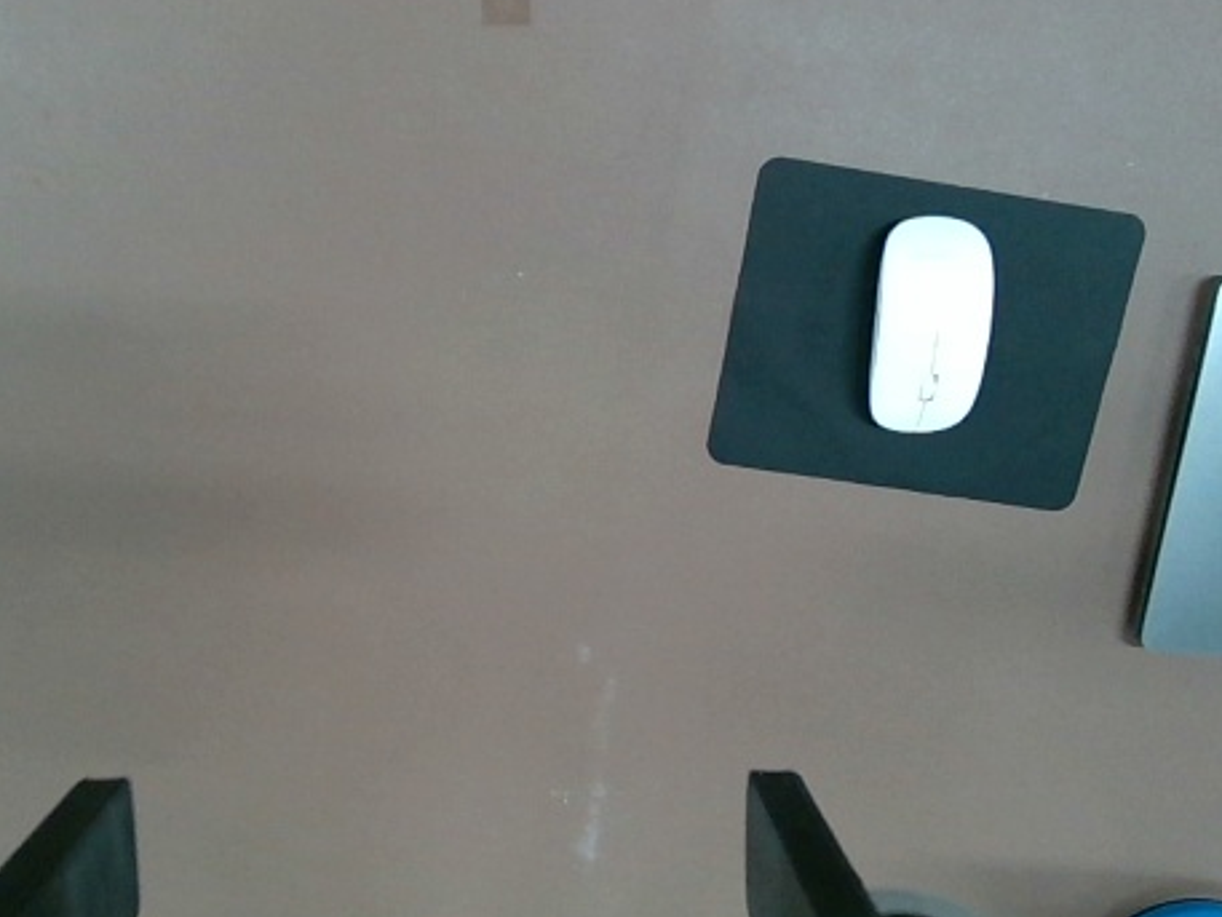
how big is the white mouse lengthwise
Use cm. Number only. 11.0
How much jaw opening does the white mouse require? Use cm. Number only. 6.0
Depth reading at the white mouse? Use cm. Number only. 52.1
